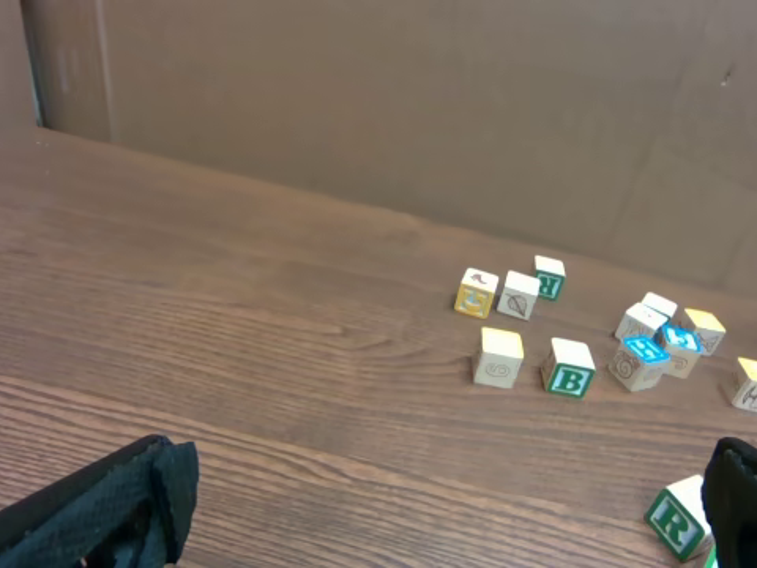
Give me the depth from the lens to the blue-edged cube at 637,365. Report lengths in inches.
16.0 in

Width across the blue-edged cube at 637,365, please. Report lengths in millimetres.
42 mm

